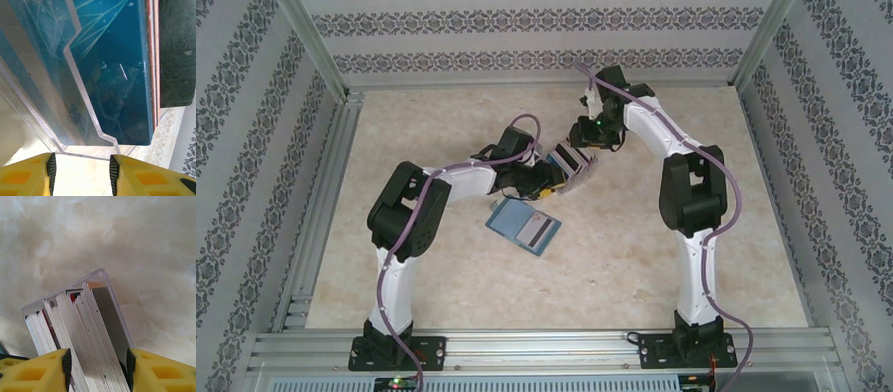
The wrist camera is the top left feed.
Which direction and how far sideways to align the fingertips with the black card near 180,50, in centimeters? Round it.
That's 4 cm to the right.
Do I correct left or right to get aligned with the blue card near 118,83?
Confirmed: right.
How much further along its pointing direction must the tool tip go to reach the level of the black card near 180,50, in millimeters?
Still 8 mm.
